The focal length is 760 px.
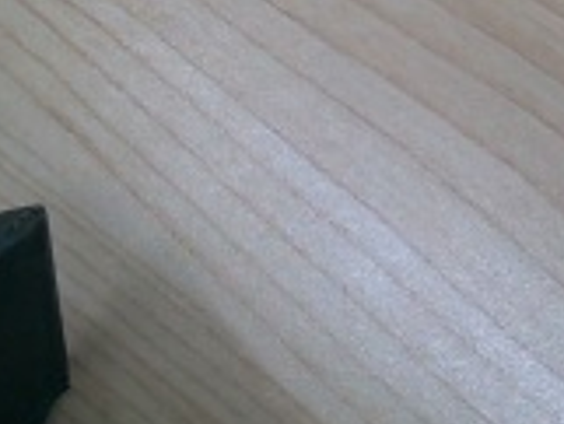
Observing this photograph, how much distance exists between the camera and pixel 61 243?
0.112 metres

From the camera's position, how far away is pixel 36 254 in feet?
0.272

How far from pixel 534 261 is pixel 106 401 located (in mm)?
60

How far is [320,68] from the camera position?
0.391 feet

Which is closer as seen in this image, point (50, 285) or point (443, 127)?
point (50, 285)

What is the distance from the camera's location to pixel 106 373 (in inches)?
4.10

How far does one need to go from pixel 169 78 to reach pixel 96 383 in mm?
47

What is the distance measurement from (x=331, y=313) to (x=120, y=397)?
1.16 inches

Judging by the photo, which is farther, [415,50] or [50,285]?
[415,50]

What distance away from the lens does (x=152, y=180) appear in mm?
114

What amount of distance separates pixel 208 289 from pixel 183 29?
0.044 m

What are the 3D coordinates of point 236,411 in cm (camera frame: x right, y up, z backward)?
(-0.6, -2.6, -10.0)

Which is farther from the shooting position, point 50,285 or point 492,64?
point 492,64

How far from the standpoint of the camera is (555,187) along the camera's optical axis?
107mm

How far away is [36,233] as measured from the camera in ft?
0.272

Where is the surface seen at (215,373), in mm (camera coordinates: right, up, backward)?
(-8, -21, -103)

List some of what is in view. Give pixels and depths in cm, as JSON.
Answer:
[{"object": "counter", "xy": [359, 124], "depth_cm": 11.4}]

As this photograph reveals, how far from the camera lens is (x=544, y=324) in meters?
0.100
